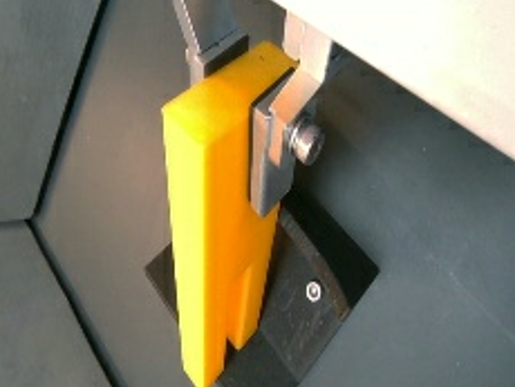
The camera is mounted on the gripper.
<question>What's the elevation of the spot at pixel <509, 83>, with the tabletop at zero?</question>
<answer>144 mm.</answer>
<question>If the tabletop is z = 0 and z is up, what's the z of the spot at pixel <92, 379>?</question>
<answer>16 mm.</answer>
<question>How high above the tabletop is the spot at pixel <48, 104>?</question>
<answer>19 mm.</answer>
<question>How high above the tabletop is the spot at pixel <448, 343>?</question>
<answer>0 mm.</answer>
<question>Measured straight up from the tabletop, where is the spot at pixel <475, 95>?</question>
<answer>142 mm.</answer>
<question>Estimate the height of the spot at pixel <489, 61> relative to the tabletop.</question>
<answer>144 mm.</answer>
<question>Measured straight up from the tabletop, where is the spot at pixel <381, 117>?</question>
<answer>0 mm.</answer>
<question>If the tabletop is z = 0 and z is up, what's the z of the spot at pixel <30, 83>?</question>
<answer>32 mm.</answer>
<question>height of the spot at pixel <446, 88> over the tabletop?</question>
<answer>141 mm.</answer>
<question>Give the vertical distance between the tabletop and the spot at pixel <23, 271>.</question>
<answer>22 mm.</answer>
